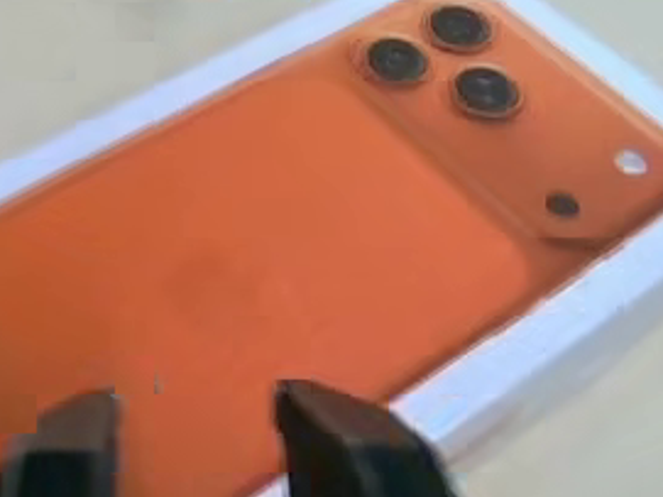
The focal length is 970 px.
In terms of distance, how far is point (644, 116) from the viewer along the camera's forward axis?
244 mm

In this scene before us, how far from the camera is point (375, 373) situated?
0.610 ft

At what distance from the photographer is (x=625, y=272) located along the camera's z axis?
8.43 inches

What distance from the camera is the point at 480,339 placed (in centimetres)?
19.7

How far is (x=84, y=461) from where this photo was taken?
0.241 ft

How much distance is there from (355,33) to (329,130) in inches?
1.41

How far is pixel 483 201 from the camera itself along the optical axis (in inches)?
8.65

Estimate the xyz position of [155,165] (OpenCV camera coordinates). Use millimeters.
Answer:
(-38, -18, 211)

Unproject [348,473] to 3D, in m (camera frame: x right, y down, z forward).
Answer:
(0.001, 0.017, 0.075)

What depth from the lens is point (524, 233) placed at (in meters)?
0.216

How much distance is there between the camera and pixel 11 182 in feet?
0.662

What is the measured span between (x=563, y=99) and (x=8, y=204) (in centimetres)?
13.1

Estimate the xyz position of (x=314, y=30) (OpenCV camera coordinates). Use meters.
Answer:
(-0.005, -0.053, 0.249)

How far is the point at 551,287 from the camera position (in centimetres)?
20.8
